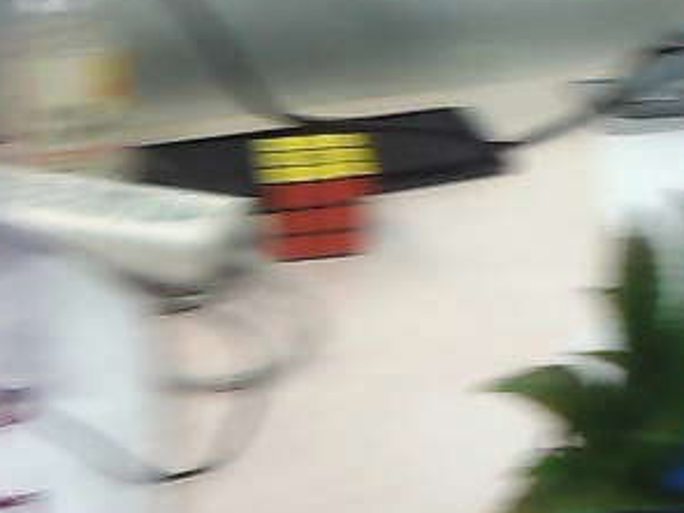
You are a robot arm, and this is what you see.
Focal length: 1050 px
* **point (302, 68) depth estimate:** 82.9 centimeters
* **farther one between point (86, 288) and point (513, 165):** point (513, 165)
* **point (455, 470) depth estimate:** 51.0 centimeters
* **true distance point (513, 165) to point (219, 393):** 30.5 centimeters
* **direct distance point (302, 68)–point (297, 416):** 36.6 centimeters
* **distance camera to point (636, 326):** 30.8 centimeters
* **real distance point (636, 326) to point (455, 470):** 21.9 centimeters
